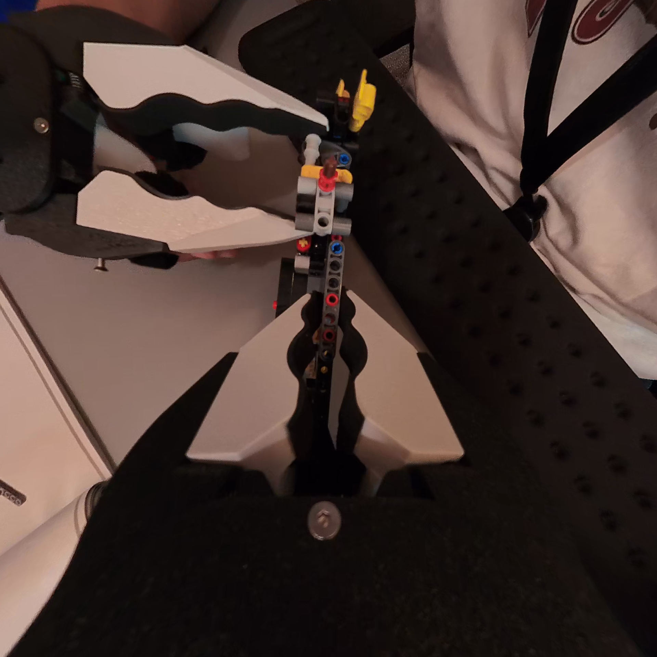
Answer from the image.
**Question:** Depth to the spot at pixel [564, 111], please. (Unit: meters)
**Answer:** 0.16

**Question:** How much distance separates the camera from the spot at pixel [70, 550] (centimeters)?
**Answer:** 16

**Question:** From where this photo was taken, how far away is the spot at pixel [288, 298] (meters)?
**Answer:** 0.15

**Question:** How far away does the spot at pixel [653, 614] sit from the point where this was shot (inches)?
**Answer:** 6

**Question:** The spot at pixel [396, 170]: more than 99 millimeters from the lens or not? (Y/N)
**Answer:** Y

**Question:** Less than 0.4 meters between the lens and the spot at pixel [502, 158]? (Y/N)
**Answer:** Y

